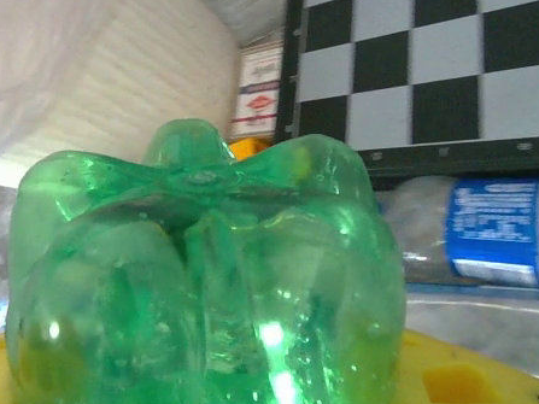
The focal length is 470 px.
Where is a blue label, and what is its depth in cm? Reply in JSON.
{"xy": [492, 241], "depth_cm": 23.1}
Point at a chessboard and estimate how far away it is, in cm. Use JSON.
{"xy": [433, 57], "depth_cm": 29.2}
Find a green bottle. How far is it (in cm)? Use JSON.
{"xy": [208, 308], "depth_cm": 5.4}
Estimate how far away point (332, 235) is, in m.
0.060
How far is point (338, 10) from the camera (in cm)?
34.7
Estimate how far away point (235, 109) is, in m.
0.415
